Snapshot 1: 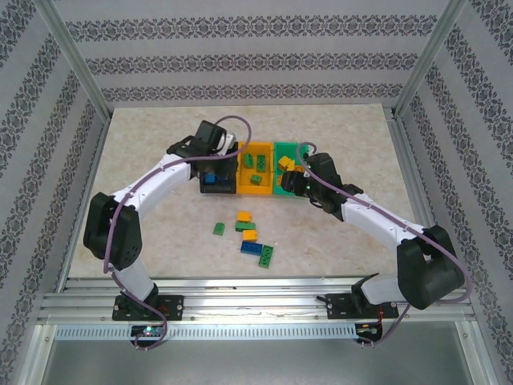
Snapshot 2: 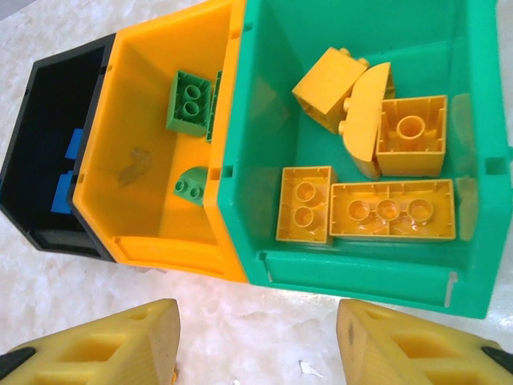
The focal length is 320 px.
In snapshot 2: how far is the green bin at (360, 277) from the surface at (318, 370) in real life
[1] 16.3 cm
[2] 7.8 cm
[2] 7.8 cm
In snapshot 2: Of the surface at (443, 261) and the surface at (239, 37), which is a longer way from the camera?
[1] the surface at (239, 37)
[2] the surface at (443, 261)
[1] the surface at (239, 37)
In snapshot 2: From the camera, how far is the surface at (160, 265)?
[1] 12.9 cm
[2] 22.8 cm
[2] 22.8 cm
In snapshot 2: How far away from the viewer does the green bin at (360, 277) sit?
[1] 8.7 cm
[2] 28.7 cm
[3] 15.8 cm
[3] 15.8 cm
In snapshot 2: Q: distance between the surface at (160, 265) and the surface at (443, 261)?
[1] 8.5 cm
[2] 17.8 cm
[2] 17.8 cm
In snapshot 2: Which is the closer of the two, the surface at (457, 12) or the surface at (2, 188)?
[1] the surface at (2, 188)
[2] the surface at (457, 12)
[2] the surface at (457, 12)
